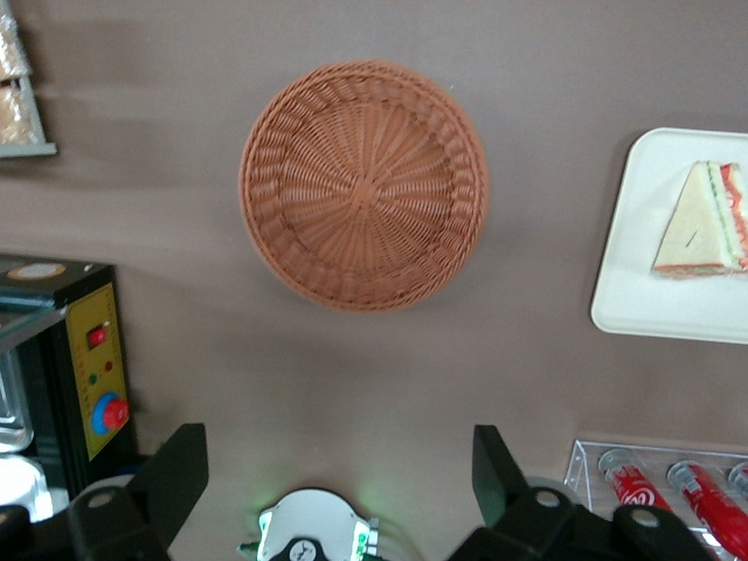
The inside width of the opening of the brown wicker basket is 27 cm.
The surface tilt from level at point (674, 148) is 2 deg.
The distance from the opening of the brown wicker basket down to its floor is 5 cm.
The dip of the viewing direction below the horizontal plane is 71 deg.
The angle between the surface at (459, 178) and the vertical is 36 deg.
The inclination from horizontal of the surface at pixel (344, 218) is 1 deg.
